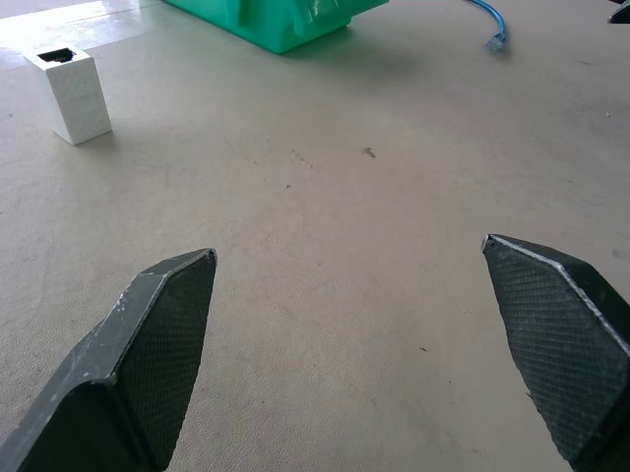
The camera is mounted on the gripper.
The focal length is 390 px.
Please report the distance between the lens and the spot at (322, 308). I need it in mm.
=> 135 mm.
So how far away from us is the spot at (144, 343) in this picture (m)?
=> 0.064 m, roughly.
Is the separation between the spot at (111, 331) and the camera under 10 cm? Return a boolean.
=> True
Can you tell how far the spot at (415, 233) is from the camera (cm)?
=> The camera is 16.7 cm from the spot at (415, 233).
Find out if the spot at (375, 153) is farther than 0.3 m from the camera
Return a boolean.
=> False
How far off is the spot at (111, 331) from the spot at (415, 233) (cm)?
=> About 13.1 cm, straight-line.
